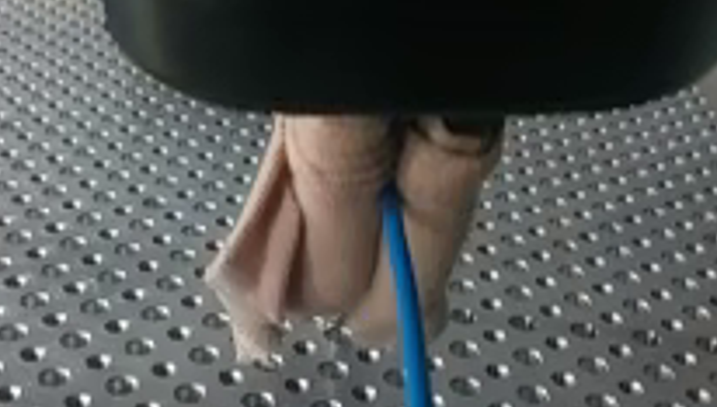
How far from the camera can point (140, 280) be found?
1.175 feet

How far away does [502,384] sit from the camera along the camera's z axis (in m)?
0.320

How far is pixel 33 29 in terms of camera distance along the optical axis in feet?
1.953

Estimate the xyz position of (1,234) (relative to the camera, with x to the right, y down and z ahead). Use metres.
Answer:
(-0.129, 0.011, 0.379)

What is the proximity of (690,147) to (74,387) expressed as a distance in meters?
0.329

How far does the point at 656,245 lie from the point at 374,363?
0.146 meters

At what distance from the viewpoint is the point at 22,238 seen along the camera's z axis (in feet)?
1.248

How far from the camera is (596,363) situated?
338mm

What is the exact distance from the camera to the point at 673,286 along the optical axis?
38.4 centimetres

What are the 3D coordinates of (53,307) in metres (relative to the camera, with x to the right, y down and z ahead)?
(-0.098, 0.034, 0.337)

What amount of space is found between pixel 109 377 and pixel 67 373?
0.041 ft

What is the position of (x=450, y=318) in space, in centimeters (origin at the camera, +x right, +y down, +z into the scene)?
(3.1, 3.9, 35.7)

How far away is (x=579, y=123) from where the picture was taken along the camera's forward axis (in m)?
0.528

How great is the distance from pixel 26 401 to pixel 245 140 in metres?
0.206

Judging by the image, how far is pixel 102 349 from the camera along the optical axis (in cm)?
31.7

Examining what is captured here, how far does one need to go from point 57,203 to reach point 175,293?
3.23 inches

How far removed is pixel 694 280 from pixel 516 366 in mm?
99

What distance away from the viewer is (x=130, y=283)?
0.354 meters
